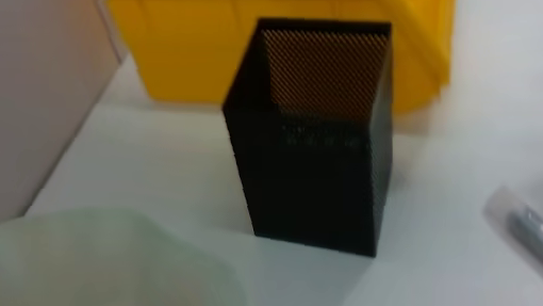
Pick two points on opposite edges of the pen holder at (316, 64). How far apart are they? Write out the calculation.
Actual span ≈ 12.7 cm
Opposite edges: (303, 243), (311, 20)
Span in pixels = sqrt((311 - 303)^2 + (243 - 20)^2) = 223 px
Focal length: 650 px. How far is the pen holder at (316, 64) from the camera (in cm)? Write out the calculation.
Distance = focal length * actual span / span in pixels = 650 * 12.7 / 223 = 37.0 cm
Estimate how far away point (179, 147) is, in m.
0.456
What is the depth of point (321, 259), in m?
0.371
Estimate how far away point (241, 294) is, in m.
0.308
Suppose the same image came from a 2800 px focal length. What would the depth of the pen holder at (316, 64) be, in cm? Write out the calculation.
Distance = focal length * actual span / span in pixels = 2800 * 12.7 / 223 = 159.5 cm
